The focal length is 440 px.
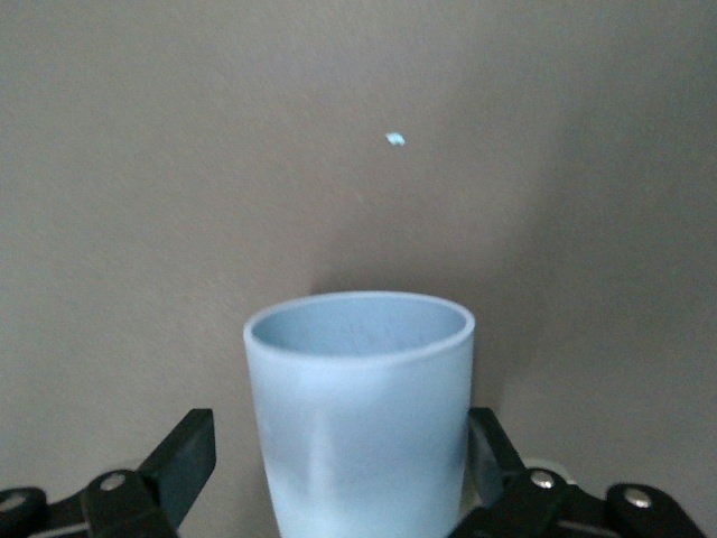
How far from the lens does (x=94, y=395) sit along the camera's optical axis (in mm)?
203

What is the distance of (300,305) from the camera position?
0.590 ft

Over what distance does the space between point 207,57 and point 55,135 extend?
79 mm

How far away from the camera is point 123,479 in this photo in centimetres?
10.7

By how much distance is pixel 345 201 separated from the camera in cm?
19.1

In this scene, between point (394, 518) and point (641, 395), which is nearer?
point (394, 518)

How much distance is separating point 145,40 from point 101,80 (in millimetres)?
27

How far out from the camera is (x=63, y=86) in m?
0.194

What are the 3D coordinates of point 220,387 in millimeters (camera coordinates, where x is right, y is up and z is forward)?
(-65, -54, 199)

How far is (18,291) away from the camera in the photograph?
0.202 meters

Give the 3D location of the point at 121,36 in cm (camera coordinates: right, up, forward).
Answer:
(-10.7, 10.4, 19.1)

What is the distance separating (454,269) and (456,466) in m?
0.081

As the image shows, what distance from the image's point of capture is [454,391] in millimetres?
138

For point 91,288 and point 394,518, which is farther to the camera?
point 91,288

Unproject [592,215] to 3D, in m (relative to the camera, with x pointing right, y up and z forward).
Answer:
(0.099, 0.024, 0.186)

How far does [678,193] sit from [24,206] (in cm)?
29.2

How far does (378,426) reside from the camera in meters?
0.122

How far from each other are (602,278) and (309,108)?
5.80 inches

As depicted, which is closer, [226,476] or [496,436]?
[496,436]

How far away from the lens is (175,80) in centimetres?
19.1

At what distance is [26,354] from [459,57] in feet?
0.790
